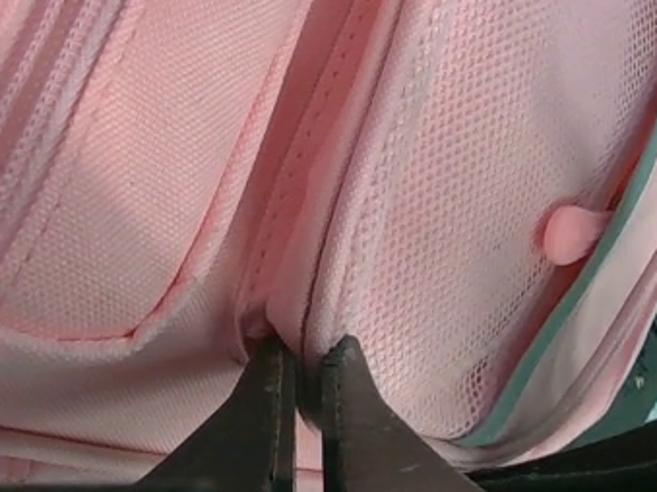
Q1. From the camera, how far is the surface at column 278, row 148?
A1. 139 millimetres

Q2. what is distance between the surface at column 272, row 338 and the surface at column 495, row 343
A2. 58 millimetres

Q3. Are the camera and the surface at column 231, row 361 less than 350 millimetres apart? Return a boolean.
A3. true

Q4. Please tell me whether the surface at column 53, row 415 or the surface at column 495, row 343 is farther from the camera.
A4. the surface at column 495, row 343

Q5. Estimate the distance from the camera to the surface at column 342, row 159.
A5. 130 millimetres

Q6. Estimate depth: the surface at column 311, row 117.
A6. 138 millimetres

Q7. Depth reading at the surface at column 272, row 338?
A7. 139 millimetres

